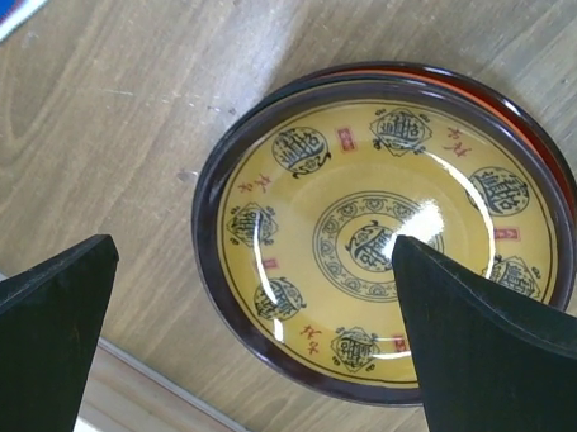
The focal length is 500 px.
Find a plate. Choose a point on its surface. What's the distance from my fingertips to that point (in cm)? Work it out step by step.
Where the fingertips would meet: pixel (252, 246), depth ≈ 14.9 cm
Plate: pixel (348, 164), depth ≈ 20.1 cm
Ahead = object depth − fingertip depth = 20.1 − 14.9 = 5.2 cm
Right of the fingertips ≈ 3.7 cm
Down from the fingertips ≈ -2.7 cm
Straight-line distance = √(ahead² + right² + down²) = √(5.2² + 3.7² + (-2.7)²) = 6.9 cm
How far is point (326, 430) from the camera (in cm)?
30.1
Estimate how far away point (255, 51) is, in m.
0.215
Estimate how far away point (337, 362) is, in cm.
23.7
